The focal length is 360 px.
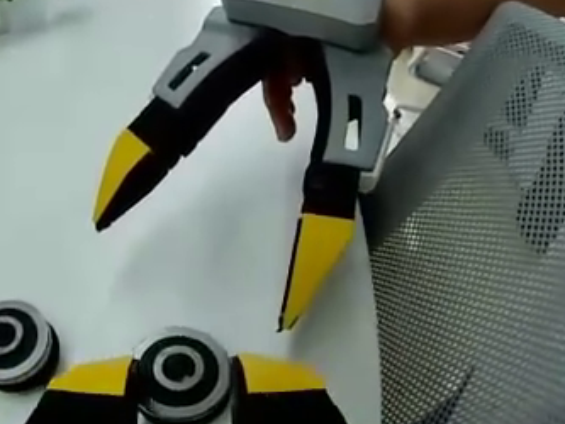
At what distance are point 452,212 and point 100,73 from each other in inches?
15.63

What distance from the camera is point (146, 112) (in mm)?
161

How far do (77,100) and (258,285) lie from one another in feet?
0.90

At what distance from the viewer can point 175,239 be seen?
0.20 m

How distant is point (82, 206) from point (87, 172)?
1.50 inches

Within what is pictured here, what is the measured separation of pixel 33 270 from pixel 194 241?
0.09m

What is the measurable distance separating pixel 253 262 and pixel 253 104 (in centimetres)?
20.8

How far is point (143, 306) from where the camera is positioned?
16.3 centimetres

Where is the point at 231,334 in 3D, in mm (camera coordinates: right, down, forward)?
(-22, 59, 163)

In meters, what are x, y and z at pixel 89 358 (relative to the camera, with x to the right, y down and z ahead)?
(-0.083, 0.068, 0.134)

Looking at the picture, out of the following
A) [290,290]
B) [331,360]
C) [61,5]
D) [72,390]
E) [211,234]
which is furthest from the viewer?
[61,5]

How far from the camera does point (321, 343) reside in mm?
169

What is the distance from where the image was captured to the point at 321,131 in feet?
0.52

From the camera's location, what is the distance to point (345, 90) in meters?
0.15

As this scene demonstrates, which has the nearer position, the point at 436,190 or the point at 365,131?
the point at 365,131

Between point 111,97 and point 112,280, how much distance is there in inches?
9.23

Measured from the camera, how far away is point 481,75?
0.20 m

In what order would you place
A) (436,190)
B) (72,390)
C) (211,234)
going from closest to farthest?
(72,390) < (211,234) < (436,190)

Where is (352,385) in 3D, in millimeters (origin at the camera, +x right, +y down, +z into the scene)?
(36, 81, 154)

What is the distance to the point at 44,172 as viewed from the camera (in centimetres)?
22.0

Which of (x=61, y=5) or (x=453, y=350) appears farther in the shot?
(x=61, y=5)

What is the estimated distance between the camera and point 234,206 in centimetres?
23.2

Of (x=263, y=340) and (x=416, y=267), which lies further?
(x=416, y=267)
